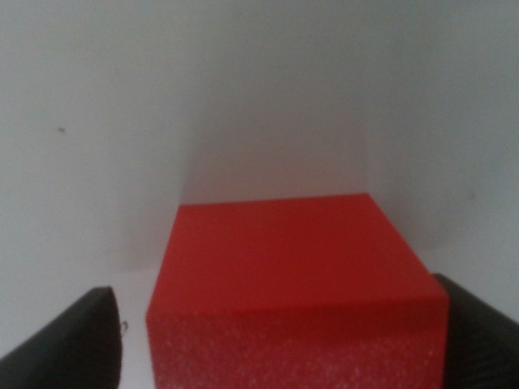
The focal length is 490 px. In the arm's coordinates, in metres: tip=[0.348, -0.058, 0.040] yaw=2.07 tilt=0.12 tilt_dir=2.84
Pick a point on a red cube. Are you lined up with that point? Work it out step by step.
Red cube: pixel (295, 286)
Going straight down, the gripper lands at: (272, 322)
Error right in the picture ≈ 0.002 m
Error up in the picture ≈ 0.019 m
Picture right, in the arm's axes = (cos(yaw), sin(yaw)) = (cos(2.07), sin(2.07)) = (-0.479, 0.878)
Picture up, in the arm's axes = (-sin(yaw), cos(yaw)) = (-0.878, -0.479)
Move = error right * picture right + error up * picture up = 0.002 * (-0.479, 0.878) + 0.019 * (-0.878, -0.479) = (-0.018, -0.007) m
Goal = tip + move = (0.348, -0.058) + (-0.018, -0.007) = (0.330, -0.065) m
Distance to move = sqrt((-0.018)^2 + (-0.007)^2) = 0.019 m
Lined up (within 0.02 m)? 0.019 < 0.02, so yes
